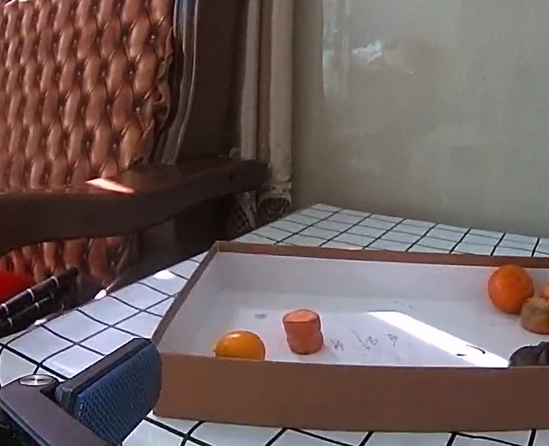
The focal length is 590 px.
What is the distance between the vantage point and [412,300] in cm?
53.4

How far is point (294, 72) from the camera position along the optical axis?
0.91 m

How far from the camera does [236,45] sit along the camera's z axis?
862mm

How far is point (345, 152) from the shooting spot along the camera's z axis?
2.939ft

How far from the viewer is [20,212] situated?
1.657 ft

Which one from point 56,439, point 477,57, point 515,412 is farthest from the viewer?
point 477,57

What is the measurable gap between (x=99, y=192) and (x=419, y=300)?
0.34 meters

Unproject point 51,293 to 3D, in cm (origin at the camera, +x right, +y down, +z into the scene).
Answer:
(-30.5, 9.6, 76.7)

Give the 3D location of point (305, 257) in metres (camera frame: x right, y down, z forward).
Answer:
(0.027, 0.032, 0.539)

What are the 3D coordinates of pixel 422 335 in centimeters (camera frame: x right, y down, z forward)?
(11.7, 9.2, 46.3)

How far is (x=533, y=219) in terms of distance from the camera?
76.5 centimetres

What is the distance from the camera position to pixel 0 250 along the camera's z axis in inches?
19.33

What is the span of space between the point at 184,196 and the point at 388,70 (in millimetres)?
353

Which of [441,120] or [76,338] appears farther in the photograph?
[441,120]

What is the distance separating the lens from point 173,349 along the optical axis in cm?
39.8

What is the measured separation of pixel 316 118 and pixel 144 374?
811mm

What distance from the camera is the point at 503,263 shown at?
51.9 centimetres

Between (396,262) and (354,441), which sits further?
(396,262)

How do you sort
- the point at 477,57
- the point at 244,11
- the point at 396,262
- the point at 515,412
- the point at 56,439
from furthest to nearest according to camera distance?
the point at 244,11
the point at 477,57
the point at 396,262
the point at 515,412
the point at 56,439

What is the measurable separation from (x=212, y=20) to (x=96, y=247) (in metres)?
0.36

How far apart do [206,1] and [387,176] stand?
0.36 metres

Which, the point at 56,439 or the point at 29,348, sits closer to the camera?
the point at 56,439

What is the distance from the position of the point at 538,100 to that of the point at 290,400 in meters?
0.58
